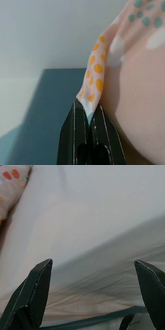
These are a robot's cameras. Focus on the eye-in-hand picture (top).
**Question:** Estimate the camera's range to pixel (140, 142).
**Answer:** about 0.094 m

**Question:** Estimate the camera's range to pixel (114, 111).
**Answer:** about 0.090 m

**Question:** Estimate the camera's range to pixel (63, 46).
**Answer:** about 0.767 m

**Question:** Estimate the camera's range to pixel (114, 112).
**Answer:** about 0.089 m

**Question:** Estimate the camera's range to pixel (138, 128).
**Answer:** about 0.086 m

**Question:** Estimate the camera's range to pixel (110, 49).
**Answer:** about 0.104 m

